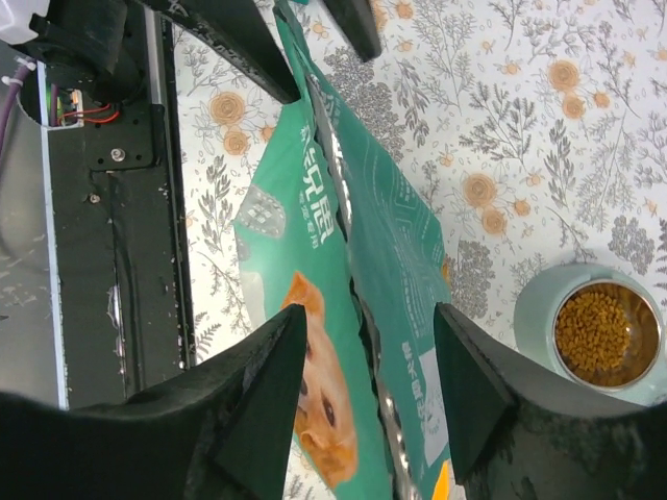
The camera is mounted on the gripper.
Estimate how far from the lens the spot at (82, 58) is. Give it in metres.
0.402 metres
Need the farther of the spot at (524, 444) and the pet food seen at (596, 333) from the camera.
the pet food seen at (596, 333)
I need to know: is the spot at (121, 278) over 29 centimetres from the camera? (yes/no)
yes
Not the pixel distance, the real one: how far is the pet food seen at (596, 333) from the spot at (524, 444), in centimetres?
49.7 centimetres
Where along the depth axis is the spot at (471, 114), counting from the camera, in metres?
0.526 metres
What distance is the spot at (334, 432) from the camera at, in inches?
8.9 inches
